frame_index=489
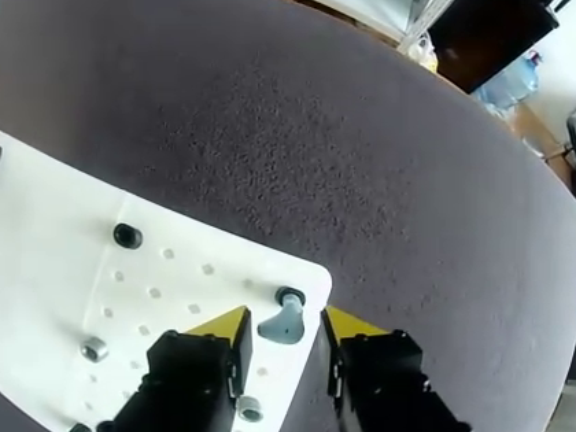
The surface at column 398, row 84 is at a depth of 18.1 cm.
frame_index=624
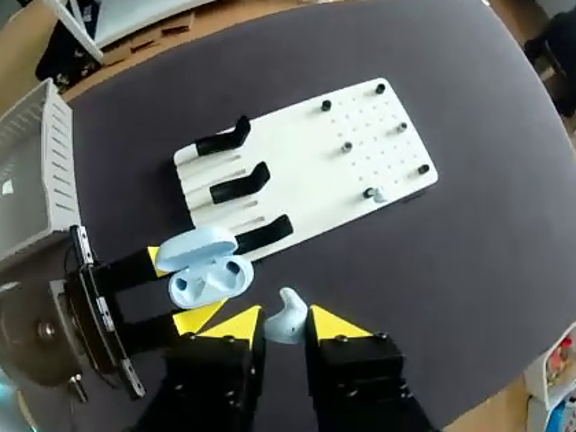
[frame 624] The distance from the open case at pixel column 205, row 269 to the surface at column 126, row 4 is 175.2 cm.
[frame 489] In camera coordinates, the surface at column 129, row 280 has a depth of 12.1 cm.
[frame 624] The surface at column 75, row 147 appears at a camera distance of 35.1 cm.
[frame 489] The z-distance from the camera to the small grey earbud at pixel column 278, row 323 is 10.9 cm.
